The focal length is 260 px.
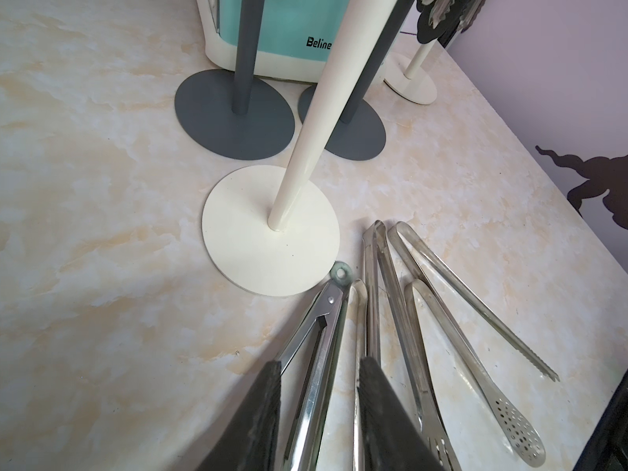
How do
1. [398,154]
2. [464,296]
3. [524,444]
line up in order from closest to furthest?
1. [524,444]
2. [464,296]
3. [398,154]

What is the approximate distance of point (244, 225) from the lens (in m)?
0.25

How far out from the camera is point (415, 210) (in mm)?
353

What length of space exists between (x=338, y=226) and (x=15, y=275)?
0.856ft

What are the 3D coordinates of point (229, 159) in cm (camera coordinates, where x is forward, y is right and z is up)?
(28.3, -9.1, 7.7)

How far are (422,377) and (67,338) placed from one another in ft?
0.91

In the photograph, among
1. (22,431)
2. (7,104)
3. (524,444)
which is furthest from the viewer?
(524,444)

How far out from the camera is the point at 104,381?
177mm

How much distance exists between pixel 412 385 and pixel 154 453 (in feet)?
0.68

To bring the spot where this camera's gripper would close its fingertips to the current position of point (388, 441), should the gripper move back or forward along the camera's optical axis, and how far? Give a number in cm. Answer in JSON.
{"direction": "back", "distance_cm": 3.5}

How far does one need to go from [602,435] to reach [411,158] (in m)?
0.38

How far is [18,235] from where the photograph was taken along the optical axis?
192 millimetres

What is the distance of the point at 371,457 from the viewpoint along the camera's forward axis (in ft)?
0.25

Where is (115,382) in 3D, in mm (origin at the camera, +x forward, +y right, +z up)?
(179, -131, -91)

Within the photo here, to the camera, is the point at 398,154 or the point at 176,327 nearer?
the point at 176,327

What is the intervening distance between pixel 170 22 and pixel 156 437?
0.43 m

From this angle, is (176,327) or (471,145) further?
(471,145)

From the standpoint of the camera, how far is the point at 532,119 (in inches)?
23.78

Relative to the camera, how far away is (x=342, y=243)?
11.43 inches

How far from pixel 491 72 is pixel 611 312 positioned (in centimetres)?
55.2

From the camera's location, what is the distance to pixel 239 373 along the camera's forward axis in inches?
8.08

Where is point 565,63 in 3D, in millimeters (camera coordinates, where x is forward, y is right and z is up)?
(533, 532, 341)

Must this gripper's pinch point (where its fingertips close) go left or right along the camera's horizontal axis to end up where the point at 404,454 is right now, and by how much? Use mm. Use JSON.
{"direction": "right", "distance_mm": 18}

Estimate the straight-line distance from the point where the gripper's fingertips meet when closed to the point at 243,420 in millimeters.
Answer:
38

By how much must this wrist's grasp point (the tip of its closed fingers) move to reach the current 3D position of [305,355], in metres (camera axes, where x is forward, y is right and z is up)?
(0.133, -0.009, -0.049)

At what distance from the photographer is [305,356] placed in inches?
9.02

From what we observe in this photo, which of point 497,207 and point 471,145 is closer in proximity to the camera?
point 497,207
